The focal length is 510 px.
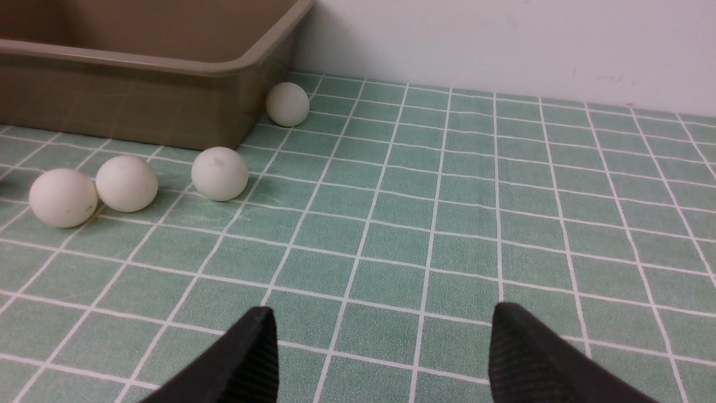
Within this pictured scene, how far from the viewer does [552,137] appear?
1.558ft

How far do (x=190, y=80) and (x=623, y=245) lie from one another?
0.330 m

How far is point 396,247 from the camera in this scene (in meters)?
0.343

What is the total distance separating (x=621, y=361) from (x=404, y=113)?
0.301 meters

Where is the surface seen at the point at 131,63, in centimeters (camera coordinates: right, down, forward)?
(-16.6, -10.3, 35.6)

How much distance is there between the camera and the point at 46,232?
13.27 inches

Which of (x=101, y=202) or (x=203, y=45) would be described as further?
(x=203, y=45)

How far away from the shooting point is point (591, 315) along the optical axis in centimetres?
30.3

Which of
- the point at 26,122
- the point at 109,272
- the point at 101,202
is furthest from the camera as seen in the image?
the point at 26,122

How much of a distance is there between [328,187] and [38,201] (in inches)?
7.53

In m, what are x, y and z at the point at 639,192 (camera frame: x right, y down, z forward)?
(0.216, -0.014, 0.409)

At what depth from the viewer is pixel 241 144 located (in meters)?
0.439

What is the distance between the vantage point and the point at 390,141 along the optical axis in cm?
45.4

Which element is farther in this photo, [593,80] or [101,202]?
[593,80]

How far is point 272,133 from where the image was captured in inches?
17.89

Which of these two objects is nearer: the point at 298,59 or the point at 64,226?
the point at 64,226

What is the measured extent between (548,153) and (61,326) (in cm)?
38.8

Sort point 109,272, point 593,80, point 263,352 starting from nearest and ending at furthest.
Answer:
point 263,352
point 109,272
point 593,80

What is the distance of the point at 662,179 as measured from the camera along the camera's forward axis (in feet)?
1.398

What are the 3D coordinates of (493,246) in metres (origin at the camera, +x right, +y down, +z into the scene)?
(0.085, 0.025, 0.348)

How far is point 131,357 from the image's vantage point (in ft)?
0.867

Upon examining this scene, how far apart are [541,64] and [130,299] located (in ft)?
1.449

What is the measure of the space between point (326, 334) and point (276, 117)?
239mm
